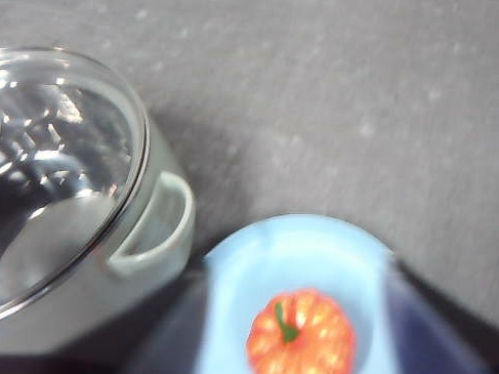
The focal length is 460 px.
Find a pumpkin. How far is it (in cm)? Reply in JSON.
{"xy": [302, 339], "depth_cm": 31.5}
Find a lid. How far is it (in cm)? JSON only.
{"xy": [56, 124], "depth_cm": 41.4}
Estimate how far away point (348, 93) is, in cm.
52.1
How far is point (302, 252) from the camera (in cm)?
40.8
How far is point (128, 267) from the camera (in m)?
0.291
